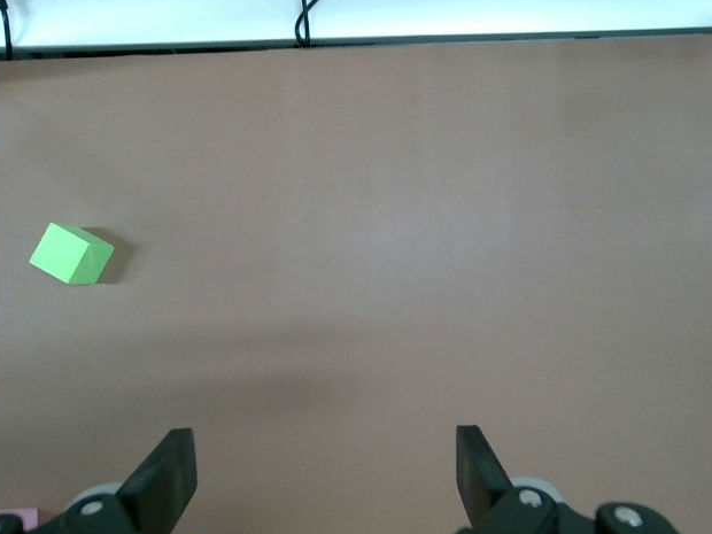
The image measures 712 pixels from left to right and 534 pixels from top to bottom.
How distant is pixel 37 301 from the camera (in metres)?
0.64

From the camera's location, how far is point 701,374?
64.0 centimetres

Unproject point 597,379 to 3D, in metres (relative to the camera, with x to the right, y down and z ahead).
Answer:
(0.351, 0.163, 0.639)

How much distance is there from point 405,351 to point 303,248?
0.21 meters

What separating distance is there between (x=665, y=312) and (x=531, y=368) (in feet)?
0.70

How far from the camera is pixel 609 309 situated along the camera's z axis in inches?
25.25

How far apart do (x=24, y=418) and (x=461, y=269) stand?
26.17 inches

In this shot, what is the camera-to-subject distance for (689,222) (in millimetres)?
645

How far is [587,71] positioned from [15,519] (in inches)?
30.44

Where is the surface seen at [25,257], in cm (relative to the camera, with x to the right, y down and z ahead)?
(-48.0, -1.3, 64.0)

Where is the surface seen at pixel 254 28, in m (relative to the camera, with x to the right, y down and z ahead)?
(-0.149, -0.350, 0.649)

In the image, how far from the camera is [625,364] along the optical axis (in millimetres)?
639

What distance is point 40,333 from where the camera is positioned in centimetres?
63.7

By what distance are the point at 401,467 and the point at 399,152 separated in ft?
1.50

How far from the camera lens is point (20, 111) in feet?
2.12

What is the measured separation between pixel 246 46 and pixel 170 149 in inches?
7.52

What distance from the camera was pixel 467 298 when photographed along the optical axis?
2.103ft

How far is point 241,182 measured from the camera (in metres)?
0.64
